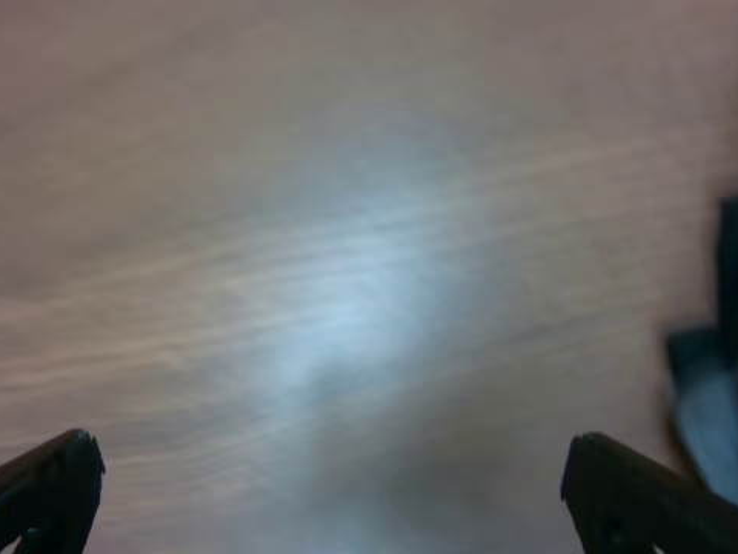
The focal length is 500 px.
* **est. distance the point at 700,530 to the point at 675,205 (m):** 0.20
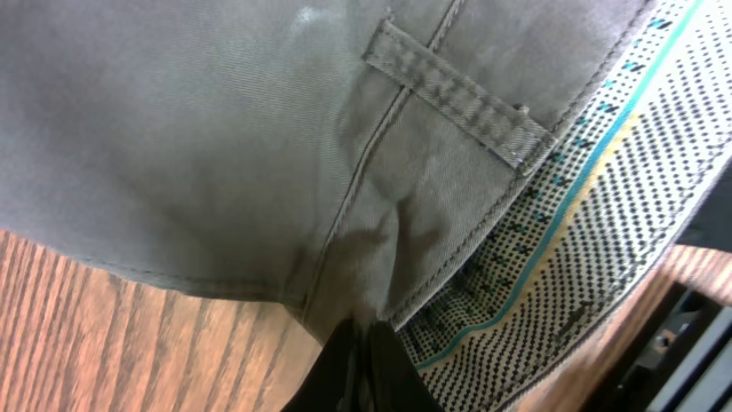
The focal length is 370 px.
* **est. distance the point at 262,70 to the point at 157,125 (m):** 0.03
